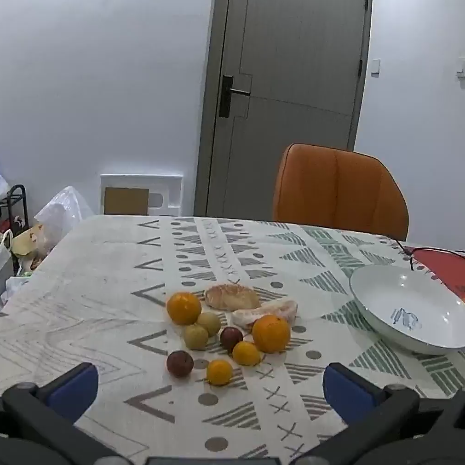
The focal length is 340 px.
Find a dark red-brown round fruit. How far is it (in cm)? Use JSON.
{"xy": [178, 362], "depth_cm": 30.8}
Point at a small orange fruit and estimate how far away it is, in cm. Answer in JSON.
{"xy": [270, 333], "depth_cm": 34.8}
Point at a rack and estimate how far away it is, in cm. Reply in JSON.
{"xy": [17, 193], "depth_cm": 168.6}
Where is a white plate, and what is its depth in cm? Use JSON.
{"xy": [413, 310], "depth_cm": 44.7}
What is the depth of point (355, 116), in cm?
167.0
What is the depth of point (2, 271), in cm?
150.0
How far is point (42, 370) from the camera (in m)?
0.294
